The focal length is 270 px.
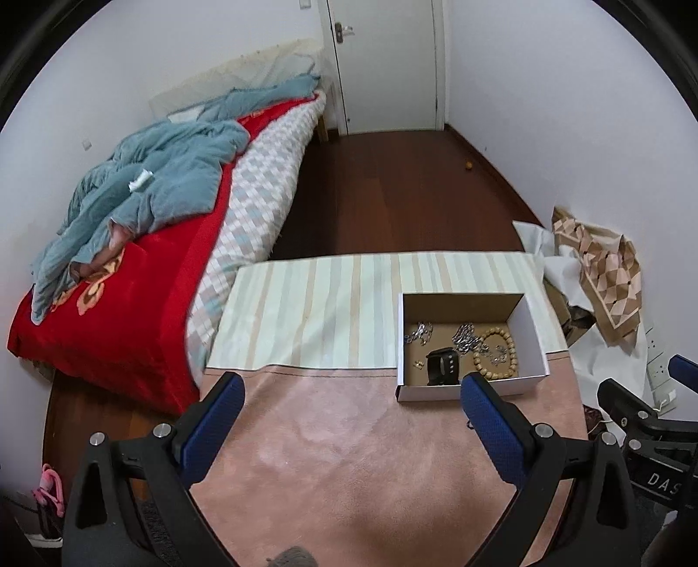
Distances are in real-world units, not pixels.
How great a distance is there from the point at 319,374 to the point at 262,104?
175.1cm

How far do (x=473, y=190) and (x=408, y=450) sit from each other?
147.8 centimetres

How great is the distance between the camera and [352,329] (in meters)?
0.390

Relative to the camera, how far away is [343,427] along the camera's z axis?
306 millimetres

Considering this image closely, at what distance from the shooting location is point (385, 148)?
177.4cm

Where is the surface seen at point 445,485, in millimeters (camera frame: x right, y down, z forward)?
(112, 225, 245)

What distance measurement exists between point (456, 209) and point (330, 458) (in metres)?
1.288

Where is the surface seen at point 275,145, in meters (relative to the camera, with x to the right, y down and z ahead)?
(-0.272, -0.540, 0.827)

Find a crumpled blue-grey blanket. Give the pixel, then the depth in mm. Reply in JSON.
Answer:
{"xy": [153, 183], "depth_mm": 550}

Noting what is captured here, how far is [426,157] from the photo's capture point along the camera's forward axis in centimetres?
163.8

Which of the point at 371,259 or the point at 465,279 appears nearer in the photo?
the point at 465,279

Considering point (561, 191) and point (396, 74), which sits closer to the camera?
point (561, 191)

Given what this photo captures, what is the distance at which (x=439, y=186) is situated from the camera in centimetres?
139.4

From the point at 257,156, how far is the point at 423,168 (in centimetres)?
115.6

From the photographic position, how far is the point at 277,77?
1.452 m

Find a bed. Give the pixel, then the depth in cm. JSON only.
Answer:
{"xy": [131, 284], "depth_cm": 43.0}

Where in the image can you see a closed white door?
(384,66)

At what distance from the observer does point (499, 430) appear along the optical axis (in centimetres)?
7.3

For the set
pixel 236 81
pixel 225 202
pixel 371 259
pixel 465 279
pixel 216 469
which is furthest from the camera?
pixel 236 81

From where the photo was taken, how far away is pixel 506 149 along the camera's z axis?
1.163m
